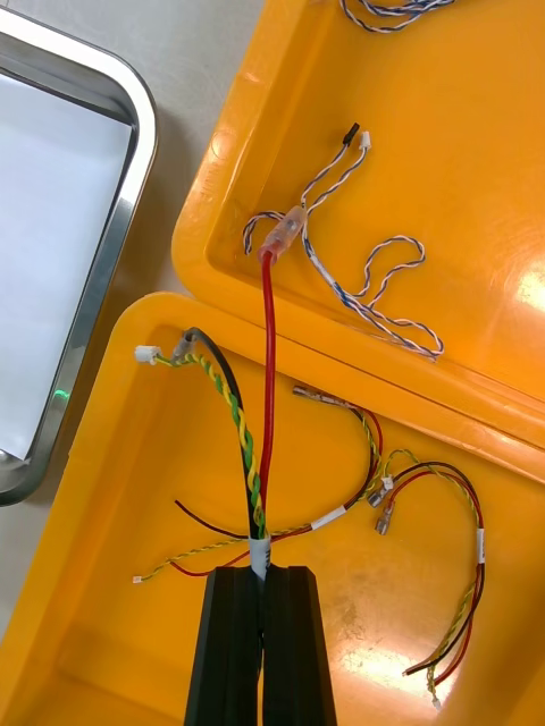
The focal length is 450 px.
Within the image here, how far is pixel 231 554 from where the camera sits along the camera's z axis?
0.289 meters

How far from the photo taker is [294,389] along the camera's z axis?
0.872 ft

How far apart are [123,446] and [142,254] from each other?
0.111m

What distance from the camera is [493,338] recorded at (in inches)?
10.20

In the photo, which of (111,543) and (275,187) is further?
(111,543)

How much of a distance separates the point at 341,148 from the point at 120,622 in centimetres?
33.3

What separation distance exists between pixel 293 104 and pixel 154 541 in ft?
0.908

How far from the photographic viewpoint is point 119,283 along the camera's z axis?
26.7cm

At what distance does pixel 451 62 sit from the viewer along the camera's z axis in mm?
237

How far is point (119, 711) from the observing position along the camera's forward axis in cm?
30.6

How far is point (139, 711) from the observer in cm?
31.1

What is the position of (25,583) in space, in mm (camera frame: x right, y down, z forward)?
(-122, 114, 228)

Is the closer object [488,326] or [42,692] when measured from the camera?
[488,326]

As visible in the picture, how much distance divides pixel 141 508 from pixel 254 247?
0.586 feet

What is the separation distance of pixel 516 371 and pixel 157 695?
325 mm

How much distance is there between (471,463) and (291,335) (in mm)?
155

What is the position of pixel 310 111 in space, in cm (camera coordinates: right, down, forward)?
(2.6, -13.8, 24.4)

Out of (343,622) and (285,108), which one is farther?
(343,622)

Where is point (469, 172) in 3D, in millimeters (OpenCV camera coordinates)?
(114, -105, 245)

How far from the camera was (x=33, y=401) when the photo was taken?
10.95 inches

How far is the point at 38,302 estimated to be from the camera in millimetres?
267
